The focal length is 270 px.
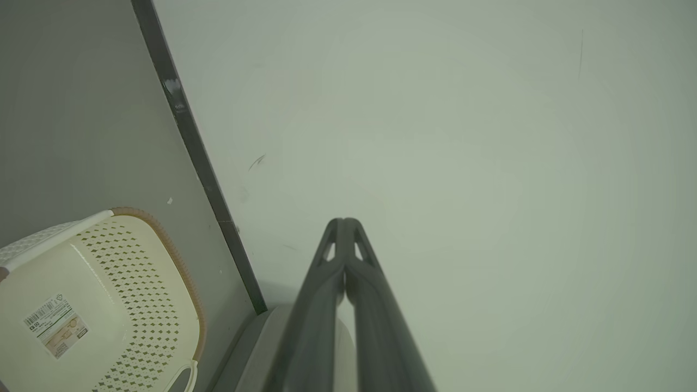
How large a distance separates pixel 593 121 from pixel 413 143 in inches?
12.98

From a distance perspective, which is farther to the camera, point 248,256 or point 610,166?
point 248,256

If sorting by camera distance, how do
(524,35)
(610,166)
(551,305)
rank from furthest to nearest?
(551,305), (610,166), (524,35)

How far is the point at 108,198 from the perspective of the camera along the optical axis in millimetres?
421

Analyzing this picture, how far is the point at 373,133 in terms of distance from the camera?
0.547 metres

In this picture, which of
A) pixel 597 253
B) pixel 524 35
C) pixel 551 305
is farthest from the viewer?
pixel 551 305

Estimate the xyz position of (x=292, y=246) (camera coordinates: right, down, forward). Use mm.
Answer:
(-150, 159, 709)

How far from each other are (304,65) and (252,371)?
2.195 feet

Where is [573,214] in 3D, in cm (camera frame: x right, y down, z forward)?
(48.0, 5.7, 54.8)

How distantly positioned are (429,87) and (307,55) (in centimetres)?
23.8

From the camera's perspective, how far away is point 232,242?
28.52 inches

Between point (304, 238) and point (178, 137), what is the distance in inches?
14.90

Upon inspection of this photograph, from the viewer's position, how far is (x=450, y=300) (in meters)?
0.708

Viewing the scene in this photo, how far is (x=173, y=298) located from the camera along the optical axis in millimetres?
412

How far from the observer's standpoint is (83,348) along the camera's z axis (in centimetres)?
35.9

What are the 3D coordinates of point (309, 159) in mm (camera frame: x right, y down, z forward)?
(-89, -64, 592)

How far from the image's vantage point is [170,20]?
506 millimetres

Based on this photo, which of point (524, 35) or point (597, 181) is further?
point (597, 181)

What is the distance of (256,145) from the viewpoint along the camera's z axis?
23.49 inches

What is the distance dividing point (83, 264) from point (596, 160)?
90.2 centimetres

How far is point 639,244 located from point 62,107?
1110 mm

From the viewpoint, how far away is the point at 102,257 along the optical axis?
14.74 inches
